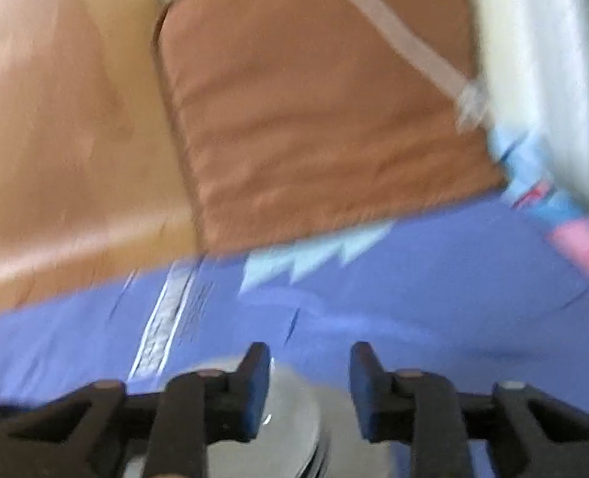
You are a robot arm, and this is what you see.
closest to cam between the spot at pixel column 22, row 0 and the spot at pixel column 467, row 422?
The spot at pixel column 467, row 422
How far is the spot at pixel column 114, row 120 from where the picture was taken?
Roughly 0.561 meters
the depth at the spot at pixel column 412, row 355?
Roughly 0.299 meters
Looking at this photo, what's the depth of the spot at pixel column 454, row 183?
Roughly 0.520 meters
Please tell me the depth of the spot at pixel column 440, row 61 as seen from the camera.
Roughly 0.524 meters
